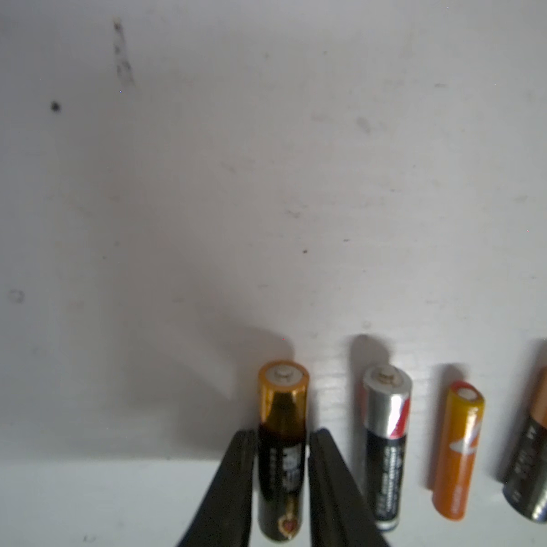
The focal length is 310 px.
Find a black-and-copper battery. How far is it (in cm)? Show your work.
Pixel: (283, 379)
Edges: (258, 450), (305, 450)
Size in pixels = 305 - 258 = 47 px
Physical size ≈ 1.3 cm
Distance = focal length · physical size / size in pixels = 310 · 1.3 / 47 = 8.6 cm
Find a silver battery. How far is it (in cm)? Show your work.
Pixel: (386, 384)
Edges: (362, 400), (409, 402)
Size in pixels = √((409 - 362)² + (402 - 400)²) = 47 px
Physical size ≈ 1.3 cm
Distance = focal length · physical size / size in pixels = 310 · 1.3 / 47 = 8.6 cm
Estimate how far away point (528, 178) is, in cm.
8.5
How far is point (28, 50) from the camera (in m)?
0.066
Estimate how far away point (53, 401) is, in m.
0.085
